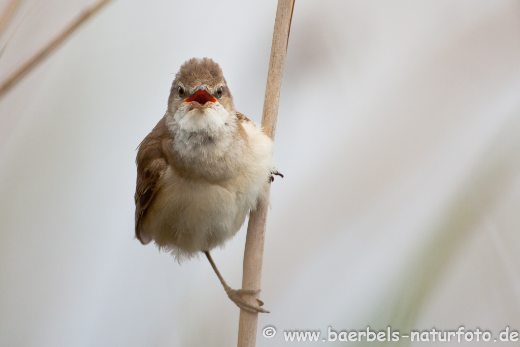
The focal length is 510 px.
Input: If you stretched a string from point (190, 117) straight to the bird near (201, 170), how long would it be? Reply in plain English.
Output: About 20mm apart.
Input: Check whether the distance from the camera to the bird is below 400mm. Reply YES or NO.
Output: YES
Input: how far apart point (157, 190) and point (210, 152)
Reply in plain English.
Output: That's roughly 32mm.
